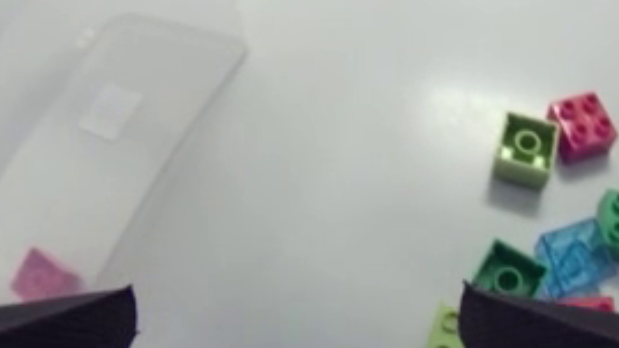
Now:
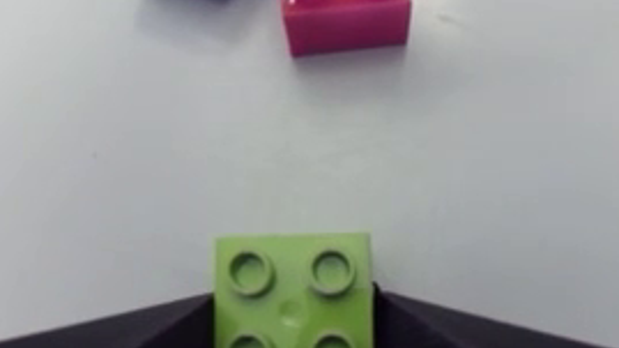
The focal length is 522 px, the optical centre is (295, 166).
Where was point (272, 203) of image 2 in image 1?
out of view
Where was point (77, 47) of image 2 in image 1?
[417, 346]
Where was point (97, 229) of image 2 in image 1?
out of view
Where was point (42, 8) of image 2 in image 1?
[384, 307]
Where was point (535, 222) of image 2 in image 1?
out of view
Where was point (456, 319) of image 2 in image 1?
on the gripper
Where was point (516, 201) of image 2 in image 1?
out of view
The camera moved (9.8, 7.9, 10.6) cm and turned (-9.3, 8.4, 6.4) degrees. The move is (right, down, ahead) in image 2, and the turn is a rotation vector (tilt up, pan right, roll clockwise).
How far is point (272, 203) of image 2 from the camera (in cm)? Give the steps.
Same point in image 1: out of view, so can't triangulate
Depth ≈ 12.6 cm
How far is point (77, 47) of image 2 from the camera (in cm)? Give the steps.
Same point in image 1: (417, 346)
Lens distortion: too large to triangulate
Depth ≈ 14.9 cm
